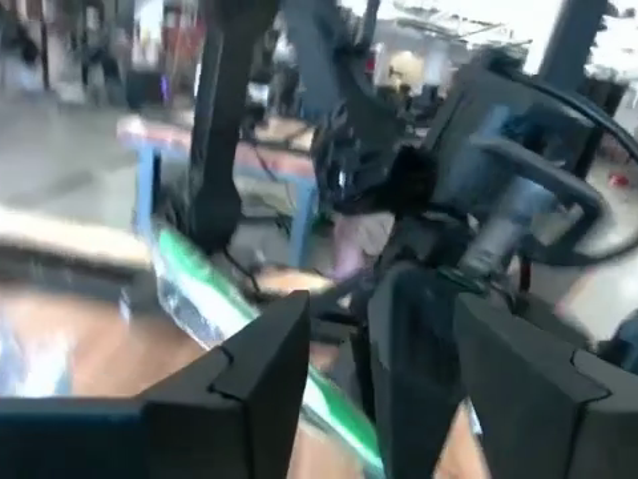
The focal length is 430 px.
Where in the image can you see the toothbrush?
(200,289)

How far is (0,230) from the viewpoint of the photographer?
602 millimetres

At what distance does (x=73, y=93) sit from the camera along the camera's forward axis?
394.5cm

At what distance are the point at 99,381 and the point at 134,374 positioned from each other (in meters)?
0.032

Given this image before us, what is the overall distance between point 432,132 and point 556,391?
0.693 feet

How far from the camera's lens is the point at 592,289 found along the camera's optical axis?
282.7 cm

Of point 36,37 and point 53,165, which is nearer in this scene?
point 53,165

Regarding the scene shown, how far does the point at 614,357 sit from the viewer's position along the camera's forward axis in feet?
1.821

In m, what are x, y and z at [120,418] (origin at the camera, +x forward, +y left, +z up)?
(0.036, 0.016, -0.015)

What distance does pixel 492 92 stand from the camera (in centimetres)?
22.1

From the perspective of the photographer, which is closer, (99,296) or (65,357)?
(65,357)

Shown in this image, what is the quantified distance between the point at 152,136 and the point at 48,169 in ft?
6.149

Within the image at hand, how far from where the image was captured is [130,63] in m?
3.762

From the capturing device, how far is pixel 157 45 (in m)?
3.684

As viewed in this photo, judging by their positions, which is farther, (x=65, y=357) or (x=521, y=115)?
(x=65, y=357)

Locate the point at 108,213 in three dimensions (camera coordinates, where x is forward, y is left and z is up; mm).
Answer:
(2494, 1183, 146)

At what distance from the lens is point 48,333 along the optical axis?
467 millimetres

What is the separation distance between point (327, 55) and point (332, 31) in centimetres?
2.1
